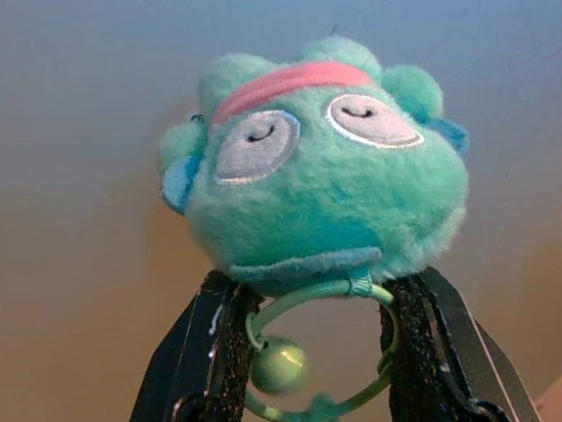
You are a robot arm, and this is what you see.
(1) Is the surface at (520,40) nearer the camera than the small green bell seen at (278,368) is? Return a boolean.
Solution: False
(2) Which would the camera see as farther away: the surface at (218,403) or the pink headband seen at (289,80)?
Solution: The pink headband seen at (289,80)
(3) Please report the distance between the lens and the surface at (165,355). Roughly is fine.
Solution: 7 centimeters
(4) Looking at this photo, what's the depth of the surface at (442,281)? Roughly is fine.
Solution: 8 centimeters
